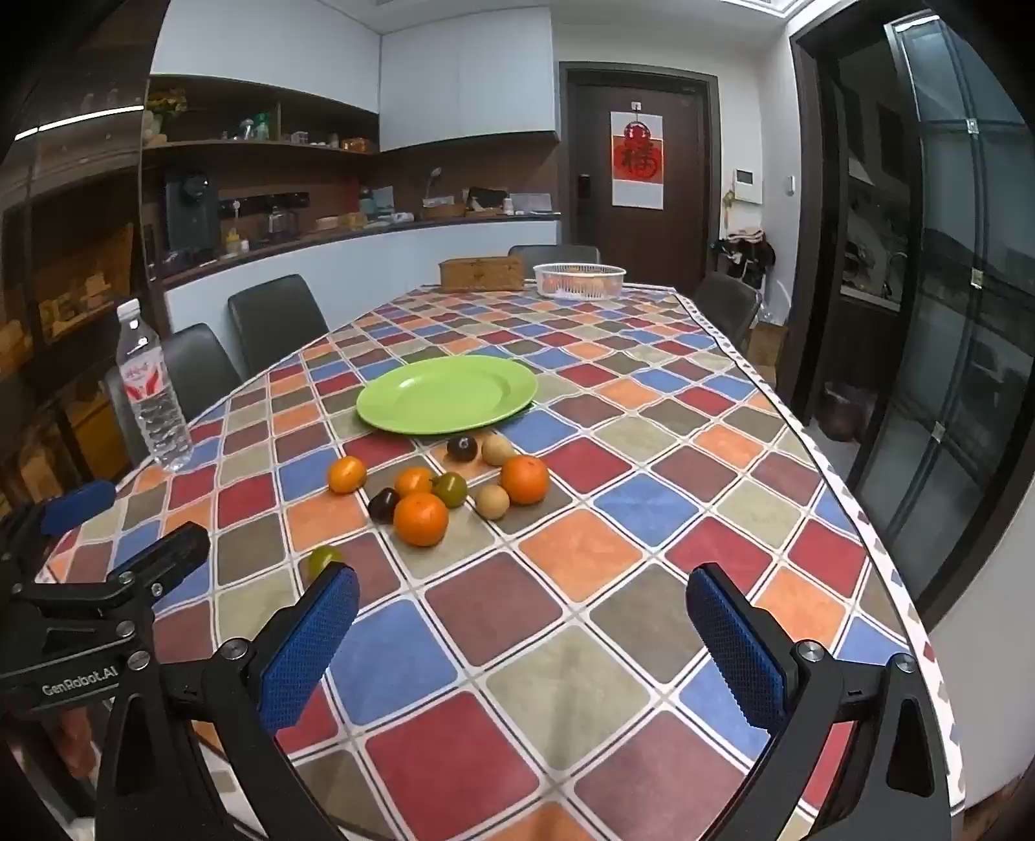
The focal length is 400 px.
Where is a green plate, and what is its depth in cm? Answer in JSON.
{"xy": [440, 395], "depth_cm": 49.2}
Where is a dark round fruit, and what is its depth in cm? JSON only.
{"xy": [461, 447], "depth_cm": 36.3}
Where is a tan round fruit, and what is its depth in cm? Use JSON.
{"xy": [490, 501], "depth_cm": 29.7}
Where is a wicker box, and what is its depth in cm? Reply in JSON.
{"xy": [461, 273], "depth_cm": 111.9}
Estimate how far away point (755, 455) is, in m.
0.371
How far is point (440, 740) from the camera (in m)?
0.160
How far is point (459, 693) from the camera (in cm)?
18.4
